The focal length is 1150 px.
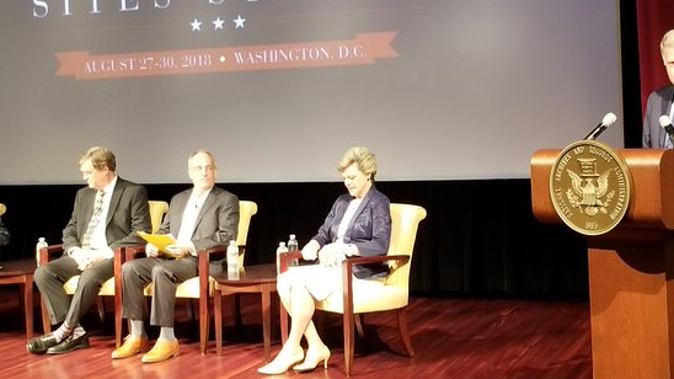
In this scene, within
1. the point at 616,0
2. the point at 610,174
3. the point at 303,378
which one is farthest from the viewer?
the point at 616,0

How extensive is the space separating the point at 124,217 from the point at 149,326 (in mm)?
683

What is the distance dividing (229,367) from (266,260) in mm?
2022

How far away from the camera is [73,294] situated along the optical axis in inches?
228

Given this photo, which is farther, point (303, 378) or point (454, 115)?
point (454, 115)

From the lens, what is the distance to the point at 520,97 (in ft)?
20.1

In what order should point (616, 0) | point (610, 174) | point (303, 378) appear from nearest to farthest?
point (610, 174) < point (303, 378) < point (616, 0)

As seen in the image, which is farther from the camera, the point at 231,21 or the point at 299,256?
the point at 231,21

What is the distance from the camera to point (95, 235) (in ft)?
19.3

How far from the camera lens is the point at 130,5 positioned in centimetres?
686

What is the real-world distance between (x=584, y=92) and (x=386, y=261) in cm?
161

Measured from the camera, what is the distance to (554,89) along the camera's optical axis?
604cm

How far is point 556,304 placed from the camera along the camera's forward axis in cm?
645

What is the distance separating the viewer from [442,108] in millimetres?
6292

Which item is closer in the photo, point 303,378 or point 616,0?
point 303,378

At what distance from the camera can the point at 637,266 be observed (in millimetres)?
3599

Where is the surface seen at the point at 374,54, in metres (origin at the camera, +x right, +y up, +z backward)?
(0.21, 0.75, -6.40)

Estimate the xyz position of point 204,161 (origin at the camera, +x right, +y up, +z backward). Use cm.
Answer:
(-64, 14, -558)

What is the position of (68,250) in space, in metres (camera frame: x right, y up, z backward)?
(-1.36, -0.31, -5.87)

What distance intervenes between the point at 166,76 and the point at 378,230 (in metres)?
2.28

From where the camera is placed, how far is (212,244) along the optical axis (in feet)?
18.1

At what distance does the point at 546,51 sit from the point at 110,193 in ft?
7.86

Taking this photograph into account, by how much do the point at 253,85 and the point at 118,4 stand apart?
3.27 ft
